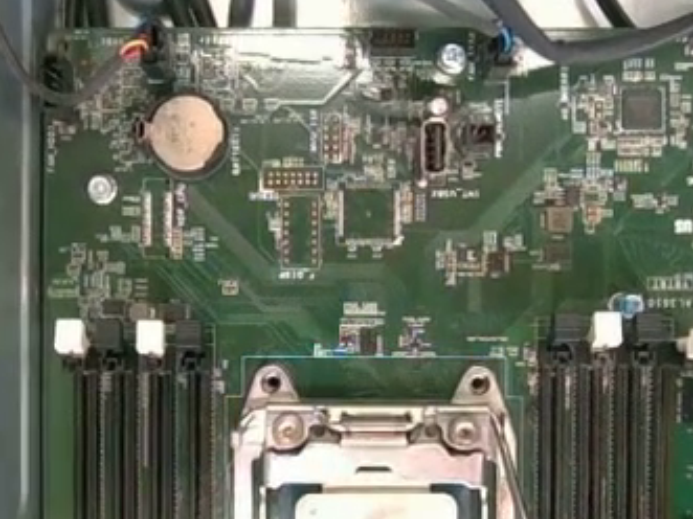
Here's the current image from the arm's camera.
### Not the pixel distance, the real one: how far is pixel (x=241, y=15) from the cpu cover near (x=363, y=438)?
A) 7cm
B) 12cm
B

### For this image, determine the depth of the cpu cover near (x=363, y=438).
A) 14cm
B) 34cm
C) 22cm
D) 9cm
C

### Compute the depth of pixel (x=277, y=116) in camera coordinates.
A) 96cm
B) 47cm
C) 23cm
C

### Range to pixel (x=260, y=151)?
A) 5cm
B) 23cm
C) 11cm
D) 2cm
B

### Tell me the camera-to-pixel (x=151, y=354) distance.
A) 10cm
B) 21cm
B

